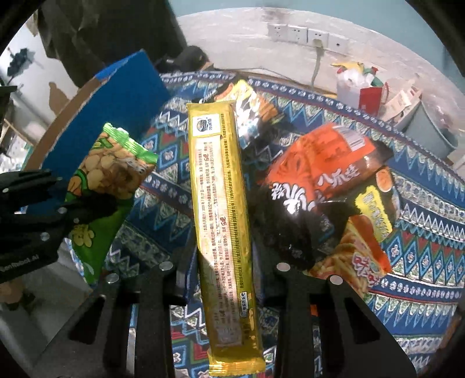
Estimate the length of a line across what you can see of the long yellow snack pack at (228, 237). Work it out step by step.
True span ≈ 2.9 cm
Edge pixels: (197, 241), (249, 236)
Apparent span = √((249 - 197)² + (241 - 236)²) = 52 px
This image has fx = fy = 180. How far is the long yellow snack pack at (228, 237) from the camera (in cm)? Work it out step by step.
Depth = focal length · true span / apparent span = 180 · 2.9 / 52 = 10.0 cm
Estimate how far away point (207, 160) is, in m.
0.106
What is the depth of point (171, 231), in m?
0.199
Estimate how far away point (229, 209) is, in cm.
9.9
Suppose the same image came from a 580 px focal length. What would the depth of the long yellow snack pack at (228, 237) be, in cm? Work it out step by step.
Depth = focal length · true span / apparent span = 580 · 2.9 / 52 = 32.3 cm
